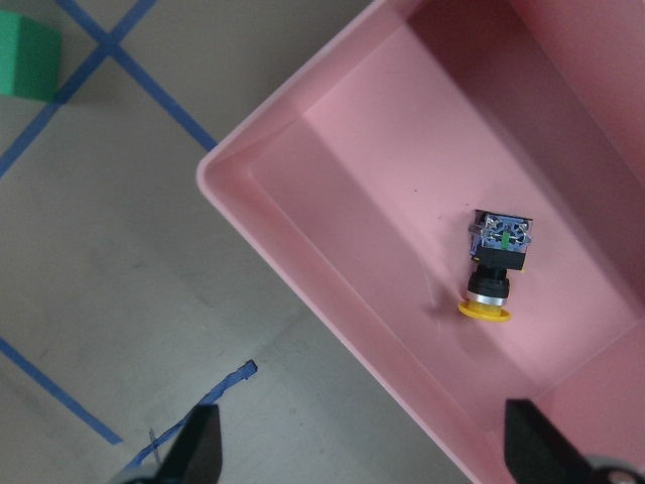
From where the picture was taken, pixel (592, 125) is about 344 millimetres away.
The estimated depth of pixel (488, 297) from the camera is 334 millimetres.
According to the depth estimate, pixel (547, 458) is 117 millimetres from the camera.
